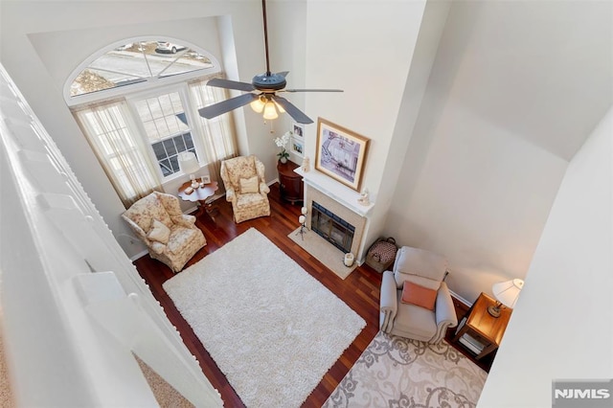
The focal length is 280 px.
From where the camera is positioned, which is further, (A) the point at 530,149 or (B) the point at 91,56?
(B) the point at 91,56

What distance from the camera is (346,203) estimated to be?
12.6ft

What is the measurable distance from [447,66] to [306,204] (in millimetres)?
2767

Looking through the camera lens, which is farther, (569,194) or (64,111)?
(64,111)

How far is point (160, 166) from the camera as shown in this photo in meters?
4.66

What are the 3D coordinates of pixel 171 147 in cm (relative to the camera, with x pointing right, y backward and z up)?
(-223, -464, 94)

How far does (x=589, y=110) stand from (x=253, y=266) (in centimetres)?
421

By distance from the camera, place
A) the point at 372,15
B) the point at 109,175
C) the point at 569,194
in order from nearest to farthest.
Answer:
the point at 569,194 → the point at 372,15 → the point at 109,175

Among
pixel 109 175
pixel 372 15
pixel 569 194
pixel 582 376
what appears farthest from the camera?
pixel 109 175

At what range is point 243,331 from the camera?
3.68m

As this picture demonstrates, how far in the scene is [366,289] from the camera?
4.21 m

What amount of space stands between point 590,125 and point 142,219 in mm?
5165

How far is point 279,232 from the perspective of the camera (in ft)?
16.5

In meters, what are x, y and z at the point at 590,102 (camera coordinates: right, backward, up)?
(2.30, -2.27, 0.83)

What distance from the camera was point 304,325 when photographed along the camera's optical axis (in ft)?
12.3

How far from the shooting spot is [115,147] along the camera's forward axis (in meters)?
3.88

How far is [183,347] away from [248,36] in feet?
13.7

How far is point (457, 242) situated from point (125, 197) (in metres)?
4.82

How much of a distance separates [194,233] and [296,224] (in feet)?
5.76

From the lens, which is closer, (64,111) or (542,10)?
(542,10)

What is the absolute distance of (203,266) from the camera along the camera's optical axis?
4.39 metres

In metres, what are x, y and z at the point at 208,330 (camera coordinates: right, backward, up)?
(-1.29, -3.68, -1.67)

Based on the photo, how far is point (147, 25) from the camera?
3.45 meters
